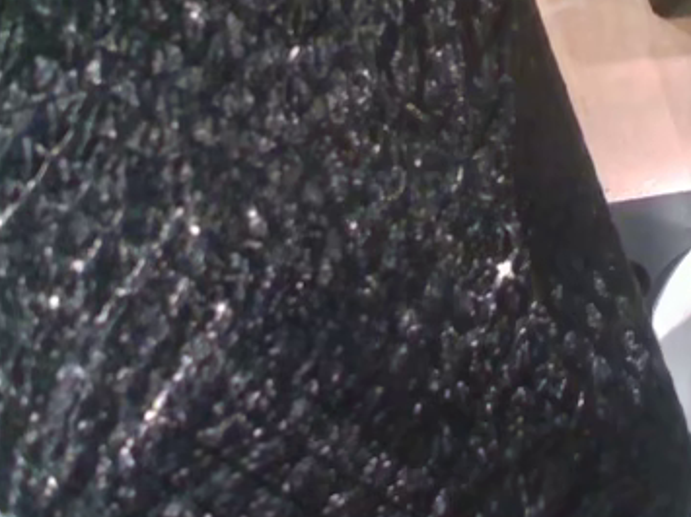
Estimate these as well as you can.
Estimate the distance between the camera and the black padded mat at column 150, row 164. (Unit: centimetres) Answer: About 23.7 centimetres.
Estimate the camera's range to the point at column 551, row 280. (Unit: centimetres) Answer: About 24.4 centimetres.
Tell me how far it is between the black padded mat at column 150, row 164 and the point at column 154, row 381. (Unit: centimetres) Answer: About 4.5 centimetres.
